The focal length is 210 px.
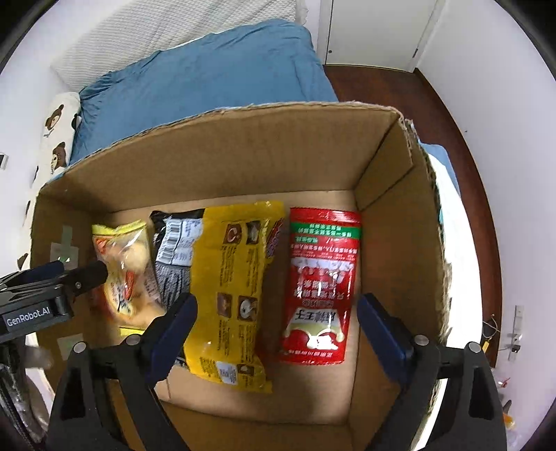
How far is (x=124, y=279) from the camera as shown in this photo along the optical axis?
0.151 meters

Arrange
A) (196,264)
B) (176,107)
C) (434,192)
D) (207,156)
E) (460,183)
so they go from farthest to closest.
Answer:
(460,183), (176,107), (196,264), (207,156), (434,192)

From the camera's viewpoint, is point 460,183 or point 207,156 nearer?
point 207,156

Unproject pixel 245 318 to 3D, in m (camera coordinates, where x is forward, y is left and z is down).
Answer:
(0.139, 0.024, 0.055)

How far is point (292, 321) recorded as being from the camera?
0.534 feet

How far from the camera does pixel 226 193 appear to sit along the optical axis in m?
0.170

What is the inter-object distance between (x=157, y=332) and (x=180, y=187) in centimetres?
11.6

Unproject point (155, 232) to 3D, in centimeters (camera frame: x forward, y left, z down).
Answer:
(16.4, 10.9, -0.5)

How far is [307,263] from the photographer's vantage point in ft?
0.541

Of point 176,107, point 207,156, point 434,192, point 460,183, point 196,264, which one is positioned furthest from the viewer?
point 460,183

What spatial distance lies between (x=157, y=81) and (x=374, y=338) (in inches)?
41.70

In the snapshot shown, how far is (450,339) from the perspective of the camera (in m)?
0.151

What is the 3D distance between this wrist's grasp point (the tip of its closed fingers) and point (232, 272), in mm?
38

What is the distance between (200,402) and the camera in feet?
0.557

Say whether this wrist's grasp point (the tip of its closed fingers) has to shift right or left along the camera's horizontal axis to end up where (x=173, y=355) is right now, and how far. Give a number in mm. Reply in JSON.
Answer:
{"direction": "left", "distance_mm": 46}

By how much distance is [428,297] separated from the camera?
0.078 m

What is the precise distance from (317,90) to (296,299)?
53.0cm

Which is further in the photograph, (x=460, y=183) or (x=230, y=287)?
(x=460, y=183)

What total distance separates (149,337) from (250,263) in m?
0.084

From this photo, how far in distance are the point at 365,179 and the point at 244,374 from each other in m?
0.172

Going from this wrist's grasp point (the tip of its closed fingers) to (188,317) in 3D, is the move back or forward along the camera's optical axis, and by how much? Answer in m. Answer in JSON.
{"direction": "back", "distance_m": 0.038}

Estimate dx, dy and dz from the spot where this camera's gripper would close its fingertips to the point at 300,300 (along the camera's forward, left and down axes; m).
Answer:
(0.034, -0.014, 0.013)

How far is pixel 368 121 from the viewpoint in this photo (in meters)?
0.083

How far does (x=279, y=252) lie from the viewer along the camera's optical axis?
0.178 metres

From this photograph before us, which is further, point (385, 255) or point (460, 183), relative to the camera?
point (460, 183)

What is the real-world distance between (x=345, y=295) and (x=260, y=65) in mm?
722

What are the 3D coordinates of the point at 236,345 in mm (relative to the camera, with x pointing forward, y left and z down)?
(139, 32, 77)
